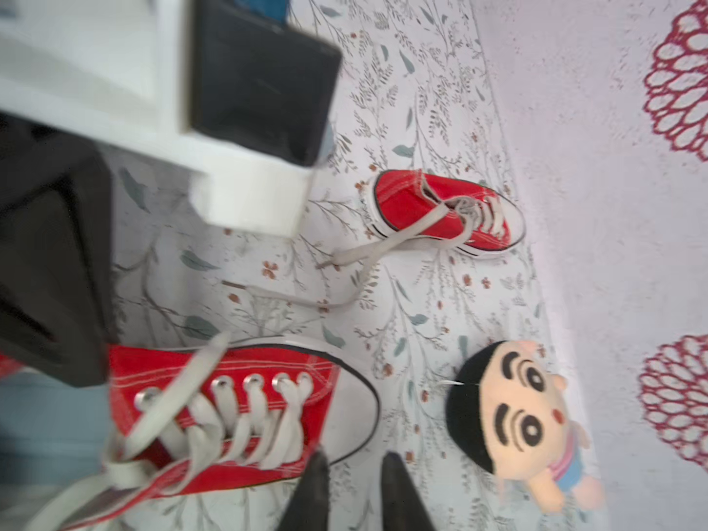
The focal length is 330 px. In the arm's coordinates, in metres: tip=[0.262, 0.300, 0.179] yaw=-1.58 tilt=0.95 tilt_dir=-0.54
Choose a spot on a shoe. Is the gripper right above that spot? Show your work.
Shoe: at (214, 417)
Where the gripper would land: (252, 441)
Offset right in the image ≈ -0.021 m
Offset up in the image ≈ 0.011 m
Image right, in the arm's axes = (cos(yaw), sin(yaw)) = (cos(-1.58), sin(-1.58)) = (-0.009, -1.000)
Image up, in the arm's axes = (-sin(yaw), cos(yaw)) = (1.000, -0.009)
Move = offset right · image right + offset up · image up = -0.021 · (-0.009, -1.000) + 0.011 · (1.000, -0.009) = (0.011, 0.021) m
New position = tip + move = (0.262, 0.300) + (0.011, 0.021) = (0.273, 0.321) m
Length of the move = √(0.011² + 0.021²) = 0.024 m
Lined up (within 0.02 m)? 0.024 ≥ 0.02, so no
